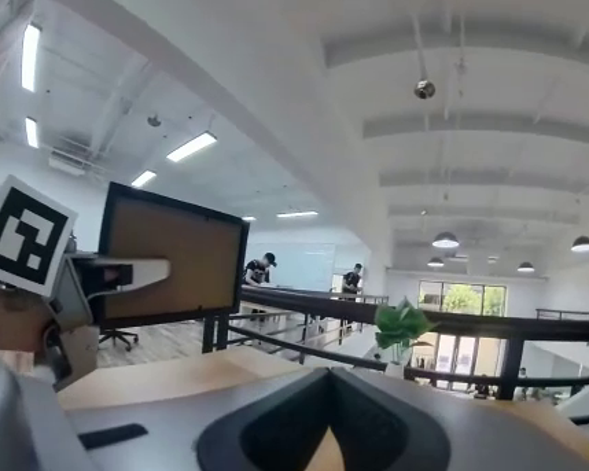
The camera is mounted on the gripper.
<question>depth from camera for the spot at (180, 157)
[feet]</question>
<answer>10.6</answer>
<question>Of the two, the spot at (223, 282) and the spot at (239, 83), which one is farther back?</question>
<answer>spot at (239, 83)</answer>
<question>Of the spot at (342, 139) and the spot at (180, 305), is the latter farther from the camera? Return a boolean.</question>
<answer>false</answer>
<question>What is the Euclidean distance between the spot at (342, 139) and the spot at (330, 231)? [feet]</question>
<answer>9.5</answer>
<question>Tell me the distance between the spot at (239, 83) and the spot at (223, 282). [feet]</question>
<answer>5.1</answer>
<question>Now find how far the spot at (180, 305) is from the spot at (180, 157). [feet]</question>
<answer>12.2</answer>
